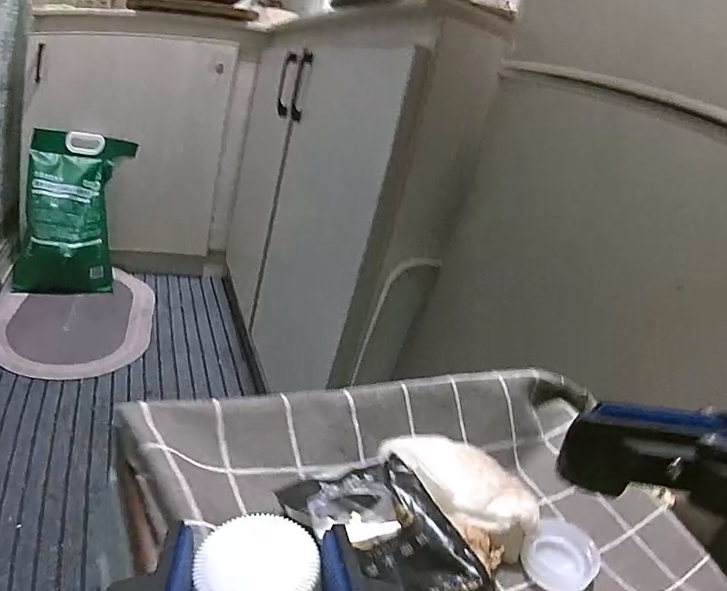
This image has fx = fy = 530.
- what's the gap in depth from point (365, 376) to point (205, 189)
Give it in centimetres.
- 71.5 centimeters
- As seen in the photo, which lies farther from the camera: point (254, 308) or point (639, 163)?
- point (254, 308)
- At which pixel can you see the black wrapper, and how far away, in centimetres? If it isn't there, say "not visible".
- (407, 534), 16.6 centimeters
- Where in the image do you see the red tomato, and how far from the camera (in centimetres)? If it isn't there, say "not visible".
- not visible
